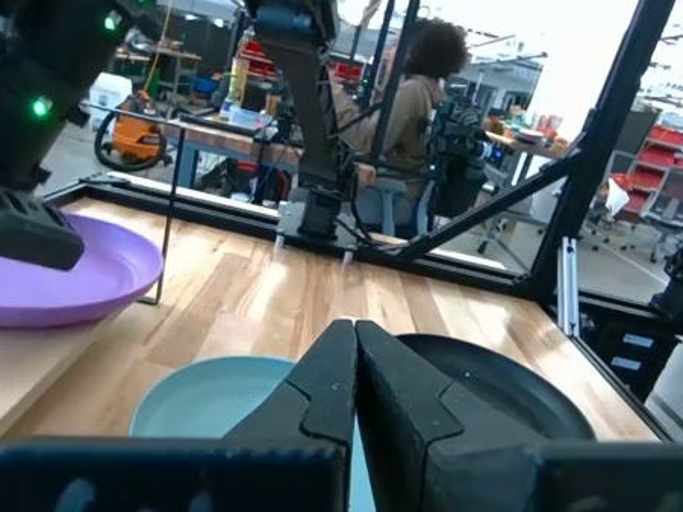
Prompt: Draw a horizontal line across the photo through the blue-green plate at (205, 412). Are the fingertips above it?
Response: Yes.

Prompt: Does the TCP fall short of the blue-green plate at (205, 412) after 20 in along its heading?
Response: No.

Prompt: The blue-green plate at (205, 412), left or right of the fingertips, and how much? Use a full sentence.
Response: The left/right gap between the gripper fingers and the blue-green plate at (205, 412) measures 0.093 m left.

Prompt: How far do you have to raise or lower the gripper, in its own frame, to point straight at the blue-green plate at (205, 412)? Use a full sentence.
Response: For the arm to point straight at the blue-green plate at (205, 412), its up/down shift in the tool frame is 0.183 m down.

